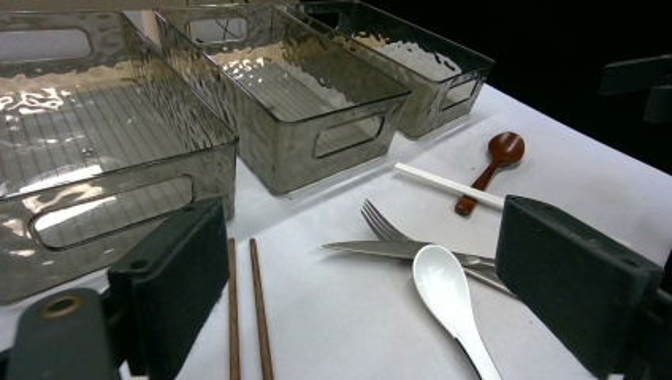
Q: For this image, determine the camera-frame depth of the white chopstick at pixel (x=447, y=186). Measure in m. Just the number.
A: 0.353
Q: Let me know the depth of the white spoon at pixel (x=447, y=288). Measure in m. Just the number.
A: 0.250
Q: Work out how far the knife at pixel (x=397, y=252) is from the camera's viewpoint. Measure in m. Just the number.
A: 0.268
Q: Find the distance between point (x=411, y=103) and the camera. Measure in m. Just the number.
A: 0.396
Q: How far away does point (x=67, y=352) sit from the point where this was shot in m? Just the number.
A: 0.047
